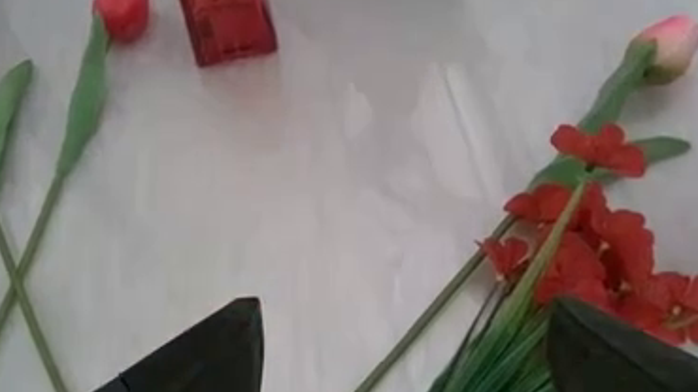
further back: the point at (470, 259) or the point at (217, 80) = point at (217, 80)
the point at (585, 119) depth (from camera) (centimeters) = 34.2
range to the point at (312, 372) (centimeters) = 27.9
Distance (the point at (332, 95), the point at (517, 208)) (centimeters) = 13.6
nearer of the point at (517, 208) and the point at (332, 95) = point at (517, 208)
